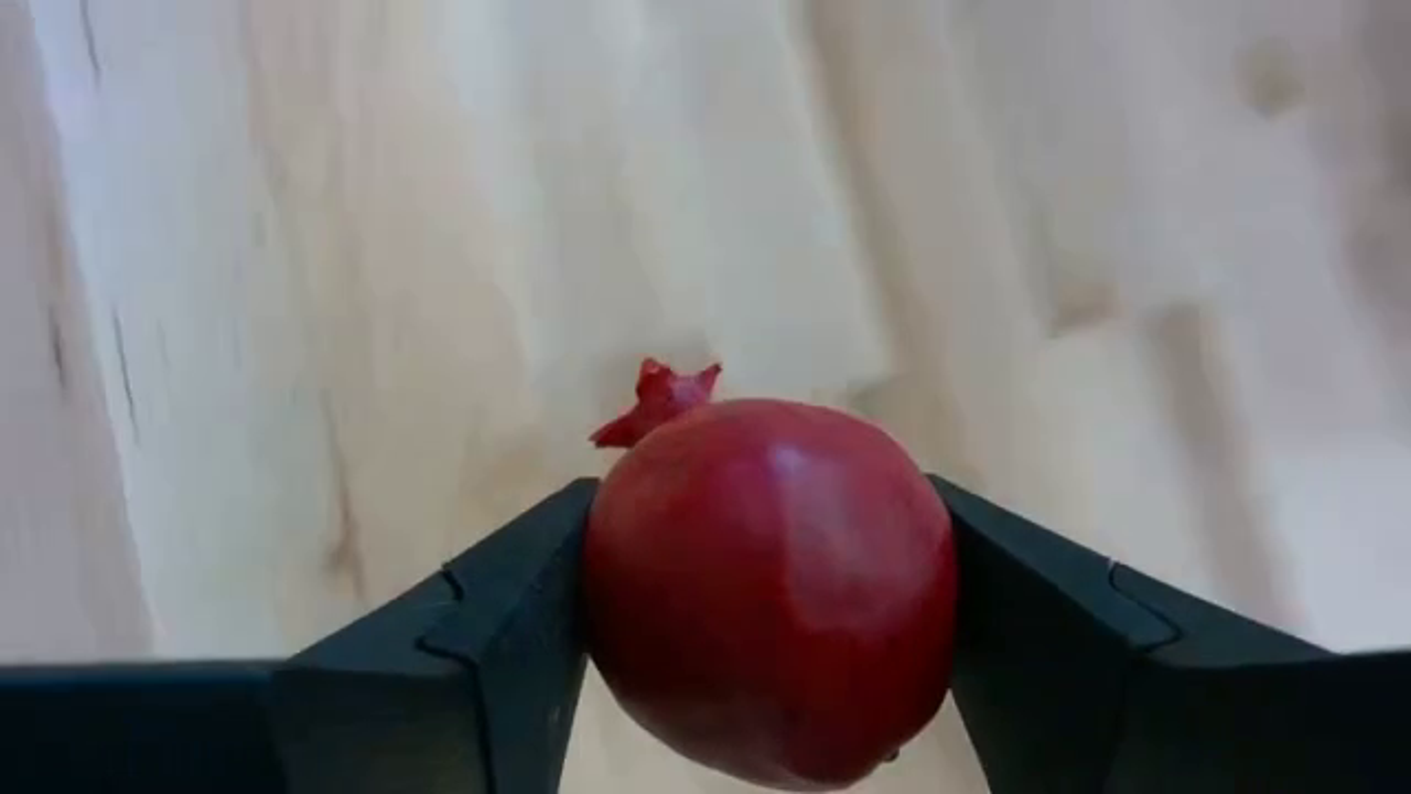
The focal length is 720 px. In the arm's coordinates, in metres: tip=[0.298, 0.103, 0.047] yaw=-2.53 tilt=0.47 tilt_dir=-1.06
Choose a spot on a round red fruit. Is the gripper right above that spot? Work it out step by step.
Round red fruit: pixel (772, 585)
Where the gripper would land: (767, 514)
Gap right in the picture ~ -0.005 m
Gap up in the picture ~ -0.005 m
Picture right, in the arm's axes = (cos(yaw), sin(yaw)) = (cos(-2.53), sin(-2.53)) = (-0.819, -0.574)
Picture up, in the arm's axes = (-sin(yaw), cos(yaw)) = (0.574, -0.819)
Move = gap right * picture right + gap up * picture up = -0.005 * (-0.819, -0.574) + (-0.005) * (0.574, -0.819) = (0.001, 0.007) m
New position = tip + move = (0.298, 0.103) + (0.001, 0.007) = (0.299, 0.110) m
Length of the move = sqrt(0.001**2 + 0.007**2) = 0.007 m
Lined up (within 0.02 m)? 0.007 < 0.02, so yes
